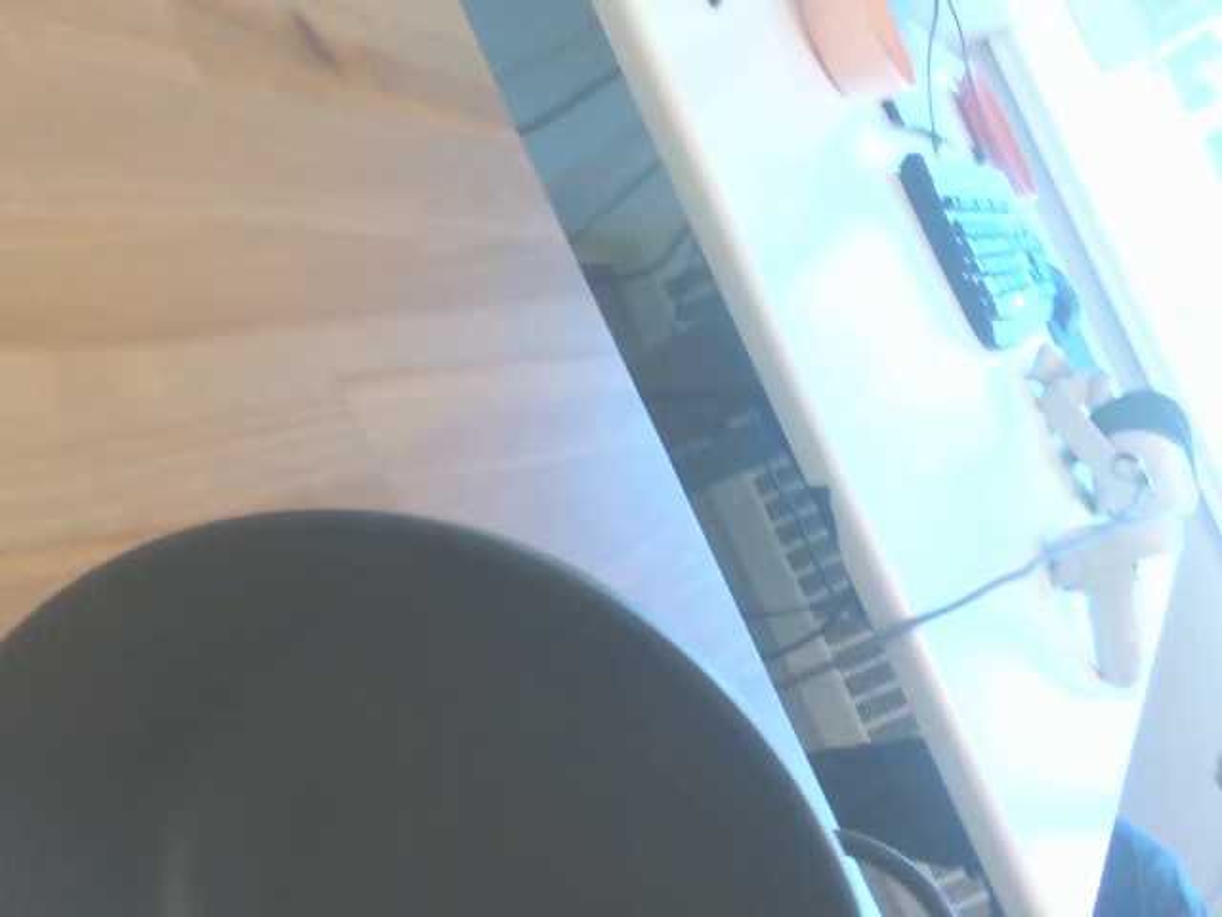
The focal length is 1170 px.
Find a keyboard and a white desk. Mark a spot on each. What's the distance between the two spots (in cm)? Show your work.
Keyboard: at (978, 251), depth ≈ 102.8 cm
White desk: at (860, 383), depth ≈ 70.4 cm
Difference in the image plane ≈ 22.0 cm
Depth difference = 102.8 - 70.4 = 32.4 cm
Distance = sqrt(difference in the image plane^2 + depth difference^2) = sqrt(22.0^2 + 32.4^2) = 39.2 cm
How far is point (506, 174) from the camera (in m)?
0.476
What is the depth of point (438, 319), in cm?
39.7
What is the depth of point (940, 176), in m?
1.026
